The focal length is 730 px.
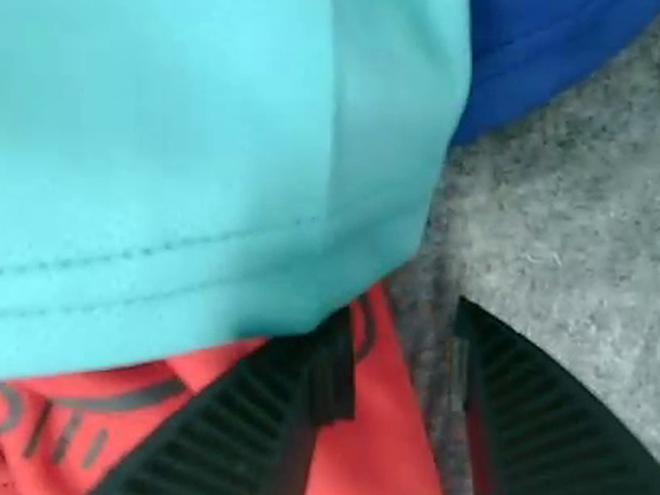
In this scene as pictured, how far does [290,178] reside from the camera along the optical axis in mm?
99

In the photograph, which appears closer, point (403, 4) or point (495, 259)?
point (403, 4)

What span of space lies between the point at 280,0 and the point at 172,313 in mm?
43

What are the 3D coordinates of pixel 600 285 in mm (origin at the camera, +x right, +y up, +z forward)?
(62, -9, 163)

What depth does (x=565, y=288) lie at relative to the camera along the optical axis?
0.539 ft

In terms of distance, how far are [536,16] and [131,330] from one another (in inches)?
3.46

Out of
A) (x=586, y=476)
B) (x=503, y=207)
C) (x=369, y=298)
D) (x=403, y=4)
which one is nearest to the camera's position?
(x=586, y=476)

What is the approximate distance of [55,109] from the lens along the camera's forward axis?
3.41 inches

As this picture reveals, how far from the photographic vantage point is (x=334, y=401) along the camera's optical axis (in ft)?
0.39

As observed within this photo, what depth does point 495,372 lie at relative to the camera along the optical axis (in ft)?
0.36

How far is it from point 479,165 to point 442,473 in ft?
0.26

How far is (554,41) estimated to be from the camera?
0.440 ft

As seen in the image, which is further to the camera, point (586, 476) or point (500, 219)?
point (500, 219)

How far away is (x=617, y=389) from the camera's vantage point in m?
0.17

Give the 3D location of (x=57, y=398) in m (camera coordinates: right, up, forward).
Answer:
(-0.042, -0.023, 0.120)

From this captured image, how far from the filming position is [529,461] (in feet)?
0.29

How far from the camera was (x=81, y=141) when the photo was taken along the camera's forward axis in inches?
3.47

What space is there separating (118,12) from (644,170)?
0.374 feet

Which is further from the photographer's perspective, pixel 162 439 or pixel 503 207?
pixel 503 207

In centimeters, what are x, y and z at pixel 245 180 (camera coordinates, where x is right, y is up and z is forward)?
(-1.1, 0.9, 9.6)

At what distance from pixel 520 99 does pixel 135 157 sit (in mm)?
83

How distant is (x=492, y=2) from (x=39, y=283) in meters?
0.09

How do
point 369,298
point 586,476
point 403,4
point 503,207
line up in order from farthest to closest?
1. point 503,207
2. point 369,298
3. point 403,4
4. point 586,476
